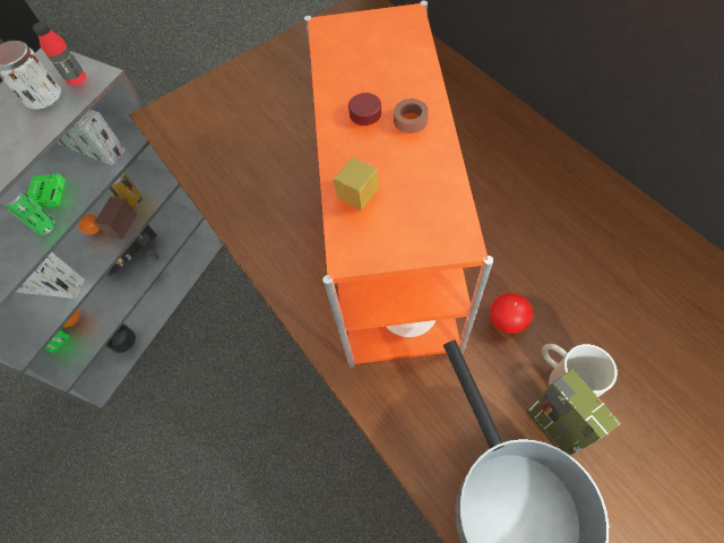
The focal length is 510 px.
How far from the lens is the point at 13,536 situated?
151.8cm

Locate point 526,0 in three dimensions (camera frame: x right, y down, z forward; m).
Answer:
(0.336, -0.553, 1.043)

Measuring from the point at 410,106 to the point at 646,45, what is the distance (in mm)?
468

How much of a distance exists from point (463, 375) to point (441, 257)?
23.3 centimetres

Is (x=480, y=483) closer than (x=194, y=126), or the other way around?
(x=480, y=483)

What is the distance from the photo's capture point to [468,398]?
30.74 inches

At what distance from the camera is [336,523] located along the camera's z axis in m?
1.475

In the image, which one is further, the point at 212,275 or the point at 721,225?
the point at 212,275

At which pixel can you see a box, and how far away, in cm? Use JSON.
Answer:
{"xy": [571, 414], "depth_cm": 72.8}

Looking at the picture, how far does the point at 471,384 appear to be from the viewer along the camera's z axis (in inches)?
30.78

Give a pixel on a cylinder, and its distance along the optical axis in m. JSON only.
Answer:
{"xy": [364, 109], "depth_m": 0.747}

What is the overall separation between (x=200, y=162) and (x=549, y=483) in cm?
98.5

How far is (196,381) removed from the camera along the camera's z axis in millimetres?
1704

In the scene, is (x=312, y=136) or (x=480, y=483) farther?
(x=312, y=136)

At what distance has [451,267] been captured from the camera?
64.8 cm

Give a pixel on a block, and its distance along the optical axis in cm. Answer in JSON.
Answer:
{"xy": [356, 183], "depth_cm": 65.5}

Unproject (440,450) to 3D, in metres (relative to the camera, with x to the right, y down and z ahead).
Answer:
(0.133, 0.304, 0.865)

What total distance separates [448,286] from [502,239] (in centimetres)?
29.8

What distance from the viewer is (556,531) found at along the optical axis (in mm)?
794

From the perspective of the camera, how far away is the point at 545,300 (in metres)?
0.980
